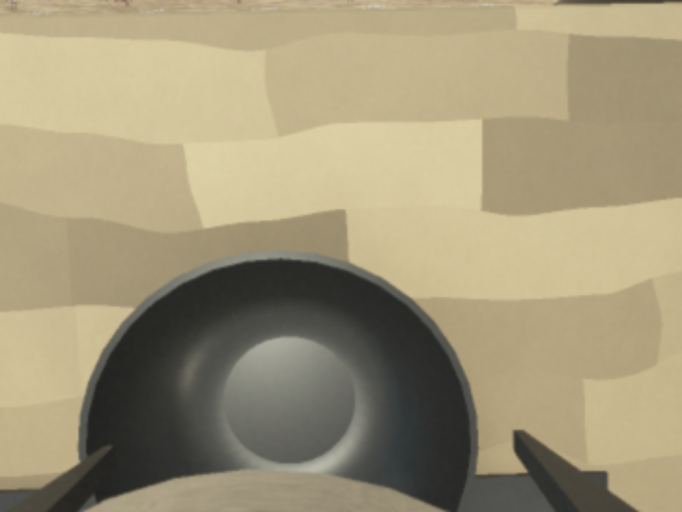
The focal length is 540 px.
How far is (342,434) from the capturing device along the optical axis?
0.255 meters

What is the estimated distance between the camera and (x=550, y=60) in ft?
0.778

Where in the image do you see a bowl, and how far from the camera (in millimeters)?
[283,382], 251 millimeters

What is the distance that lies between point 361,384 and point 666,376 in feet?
0.478

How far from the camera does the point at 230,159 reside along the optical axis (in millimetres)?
242

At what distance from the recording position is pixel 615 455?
26.5 cm

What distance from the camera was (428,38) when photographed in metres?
0.235

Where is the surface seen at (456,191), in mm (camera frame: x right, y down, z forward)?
(53, -30, 246)

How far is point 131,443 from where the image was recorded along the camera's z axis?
0.231m

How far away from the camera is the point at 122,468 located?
227 millimetres

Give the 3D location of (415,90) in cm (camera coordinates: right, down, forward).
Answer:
(3.4, -7.4, 23.9)

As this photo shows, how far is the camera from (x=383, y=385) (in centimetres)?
24.9
